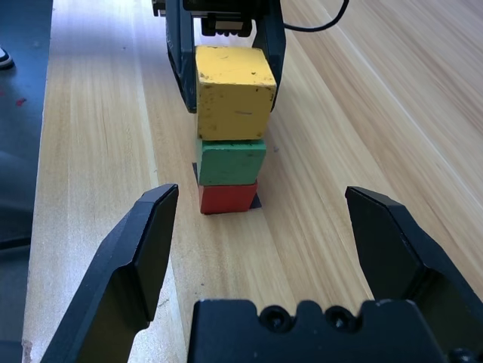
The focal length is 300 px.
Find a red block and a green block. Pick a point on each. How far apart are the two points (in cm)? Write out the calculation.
Red block: pixel (229, 199), depth ≈ 22.8 cm
Green block: pixel (232, 162), depth ≈ 19.1 cm
Offset in the image plane ≈ 2.6 cm
Depth offset = 22.8 - 19.1 = 3.7 cm
Distance = √(offset in the image plane² + depth offset²) = √(2.6² + 3.7²) = 4.5 cm
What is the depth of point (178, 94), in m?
0.32
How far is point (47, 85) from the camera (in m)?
0.29
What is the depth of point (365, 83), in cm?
39.0
